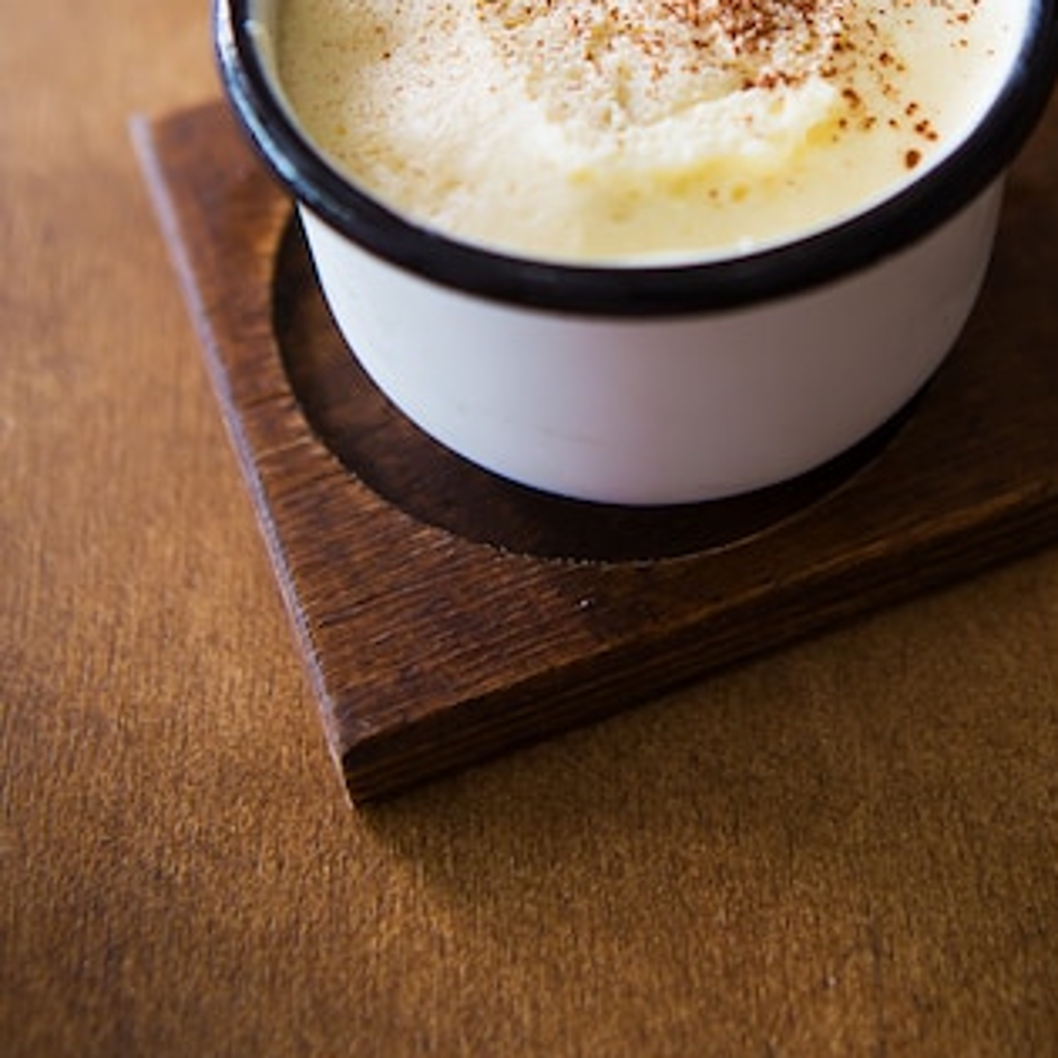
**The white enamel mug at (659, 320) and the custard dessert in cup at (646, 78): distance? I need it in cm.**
~3.8 cm

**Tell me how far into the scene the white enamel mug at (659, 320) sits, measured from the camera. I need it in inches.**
~11.7 in

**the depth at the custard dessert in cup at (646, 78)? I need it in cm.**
~32.6 cm

